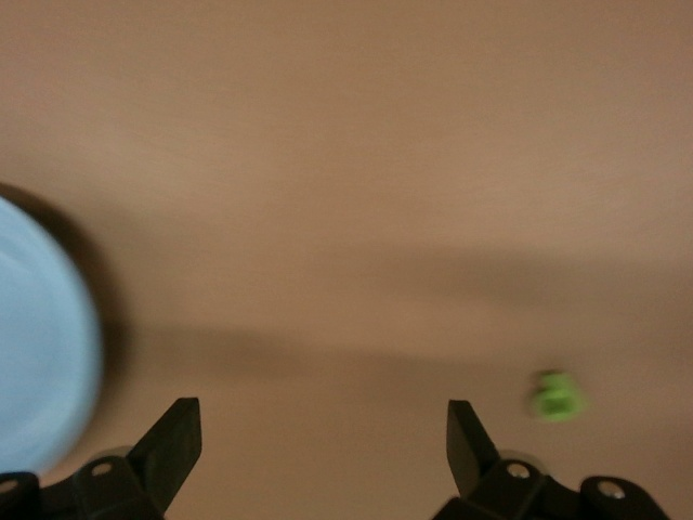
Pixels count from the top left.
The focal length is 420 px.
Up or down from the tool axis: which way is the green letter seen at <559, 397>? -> down
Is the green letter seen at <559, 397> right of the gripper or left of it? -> right
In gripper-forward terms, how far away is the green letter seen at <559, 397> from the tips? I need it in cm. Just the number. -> 11.0
